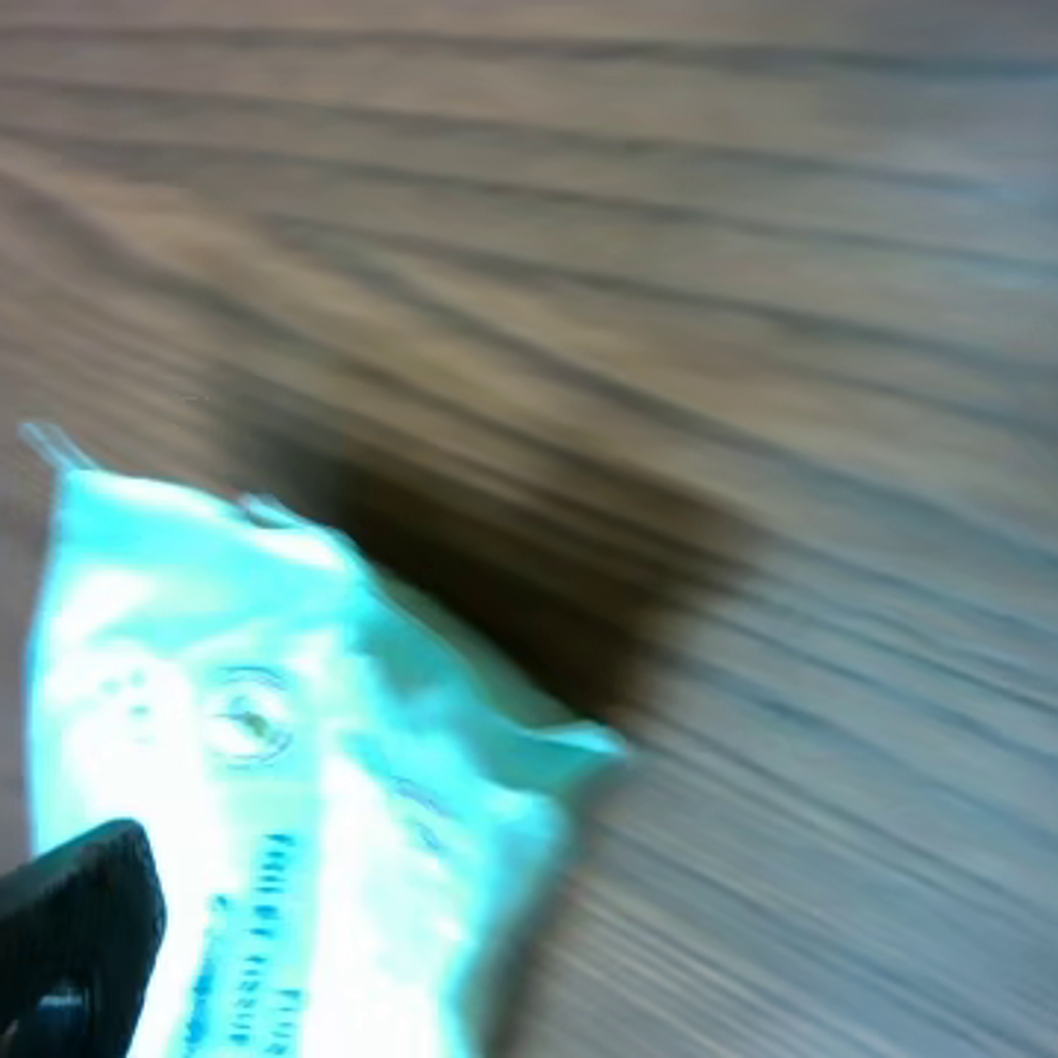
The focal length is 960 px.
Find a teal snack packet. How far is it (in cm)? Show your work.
Position in the image: (268, 709)
Edges: (27, 742), (618, 742)
Span in the image = 618 − 27 = 591 px
Real span ≈ 7.9 cm
Depth = focal length × real span / span in the image = 960 × 7.9 / 591 = 12.8 cm
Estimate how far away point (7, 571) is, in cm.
20.3
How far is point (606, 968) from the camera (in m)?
0.151
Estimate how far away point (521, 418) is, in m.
0.114
